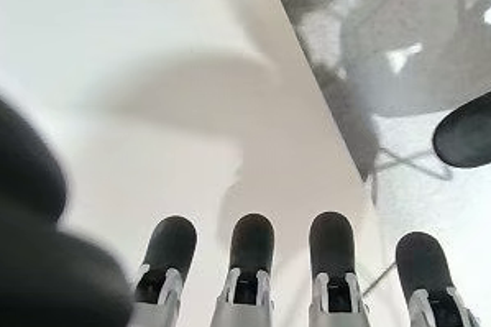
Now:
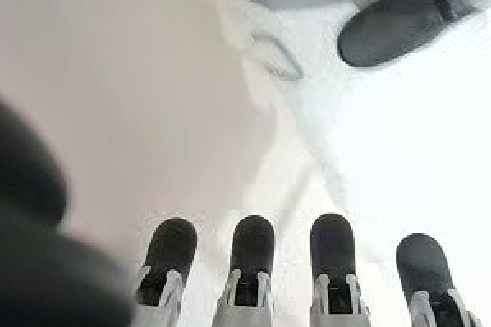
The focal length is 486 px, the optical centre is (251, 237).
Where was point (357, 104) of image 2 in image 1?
[450, 201]
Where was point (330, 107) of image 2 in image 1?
[421, 202]
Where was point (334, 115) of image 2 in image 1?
[424, 211]
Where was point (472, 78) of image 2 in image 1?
out of view
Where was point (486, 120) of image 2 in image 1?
out of view
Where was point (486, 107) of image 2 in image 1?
out of view
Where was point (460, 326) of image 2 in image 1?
on the gripper
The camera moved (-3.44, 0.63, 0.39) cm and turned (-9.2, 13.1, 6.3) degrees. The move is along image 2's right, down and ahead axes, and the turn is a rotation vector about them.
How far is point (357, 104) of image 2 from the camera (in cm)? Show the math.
In image 1: (450, 201)
Lens distortion: small
Corrected for the turn = (450, 201) rotated by (9.2, -13.1, -6.3) degrees = (324, 110)
Shift in x = 324 - 357 = -33 px
Pixels from centre = 324 - 251 = 73 px
Depth = (focal length * move right - pixels from centre * move ahead) / shift = (486 * (-3.44) - 73 * 0.39) / (-33) = (-1671.84 - 28.47) / (-33) = -1700.31 / (-33) = 51.5 cm
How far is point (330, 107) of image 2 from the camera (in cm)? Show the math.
In image 1: (421, 202)
Lens distortion: small
Corrected for the turn = (421, 202) rotated by (9.2, -13.1, -6.3) degrees = (298, 113)
Shift in x = 298 - 330 = -32 px
Pixels from centre = 298 - 251 = 47 px
Depth = (focal length * move right - pixels from centre * move ahead) / shift = (486 * (-3.44) - 47 * 0.39) / (-32) = (-1671.84 - 18.33) / (-32) = -1690.17 / (-32) = 52.8 cm
